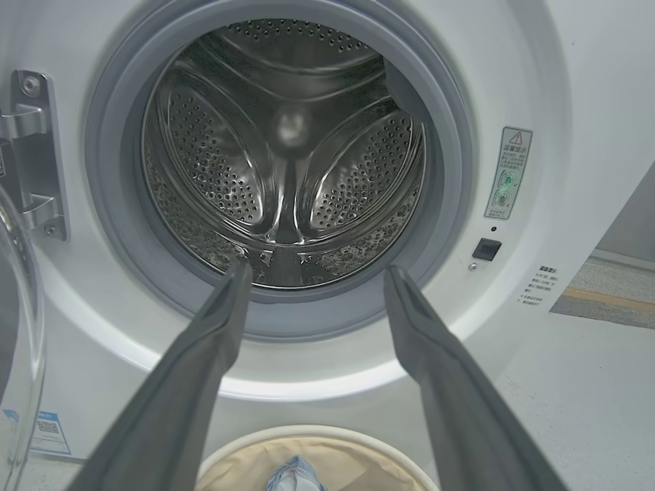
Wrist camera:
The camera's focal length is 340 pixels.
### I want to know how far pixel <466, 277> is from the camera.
34.4 cm or so.

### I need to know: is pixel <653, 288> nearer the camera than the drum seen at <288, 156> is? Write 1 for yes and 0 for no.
0

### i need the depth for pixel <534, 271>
32.2 cm.

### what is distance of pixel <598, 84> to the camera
Roughly 23.3 cm from the viewpoint.

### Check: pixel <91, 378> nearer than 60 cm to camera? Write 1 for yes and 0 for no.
1

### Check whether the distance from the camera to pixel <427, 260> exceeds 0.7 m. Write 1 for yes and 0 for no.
0

